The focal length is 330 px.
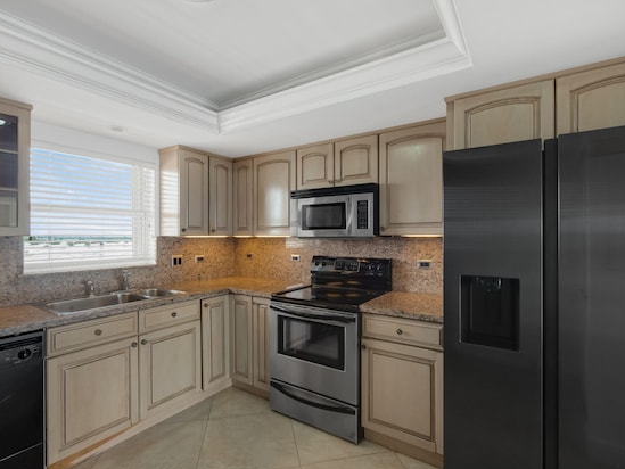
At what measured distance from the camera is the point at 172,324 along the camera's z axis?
8.39ft

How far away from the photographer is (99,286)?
275 cm

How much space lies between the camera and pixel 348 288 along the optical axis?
291 cm

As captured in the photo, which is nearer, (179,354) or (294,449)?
(294,449)

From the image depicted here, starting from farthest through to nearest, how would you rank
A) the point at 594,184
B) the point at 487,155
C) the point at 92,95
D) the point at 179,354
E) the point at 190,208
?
1. the point at 190,208
2. the point at 179,354
3. the point at 92,95
4. the point at 487,155
5. the point at 594,184

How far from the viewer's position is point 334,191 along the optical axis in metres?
2.73

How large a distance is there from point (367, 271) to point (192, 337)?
1525mm

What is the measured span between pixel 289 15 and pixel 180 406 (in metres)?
2.79

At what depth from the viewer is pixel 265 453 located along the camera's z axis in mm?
2154

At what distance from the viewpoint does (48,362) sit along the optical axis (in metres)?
1.91

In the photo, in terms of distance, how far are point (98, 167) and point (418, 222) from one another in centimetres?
263

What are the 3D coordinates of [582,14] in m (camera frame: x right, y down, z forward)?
(1.00, -0.81, 1.22)

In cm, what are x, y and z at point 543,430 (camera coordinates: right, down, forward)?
(97, 82, 138)

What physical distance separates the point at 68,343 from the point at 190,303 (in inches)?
33.2

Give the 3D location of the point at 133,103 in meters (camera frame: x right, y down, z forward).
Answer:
(-1.11, -0.82, 2.11)

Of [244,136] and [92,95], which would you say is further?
[244,136]

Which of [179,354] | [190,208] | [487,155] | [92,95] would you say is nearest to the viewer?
[487,155]

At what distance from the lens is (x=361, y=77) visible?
1.90 m

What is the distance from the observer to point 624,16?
1219 millimetres

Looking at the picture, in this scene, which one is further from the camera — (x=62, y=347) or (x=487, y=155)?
(x=62, y=347)

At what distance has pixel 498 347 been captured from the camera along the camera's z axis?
1470mm

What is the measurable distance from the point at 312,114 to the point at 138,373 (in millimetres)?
2147

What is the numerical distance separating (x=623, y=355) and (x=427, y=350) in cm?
93
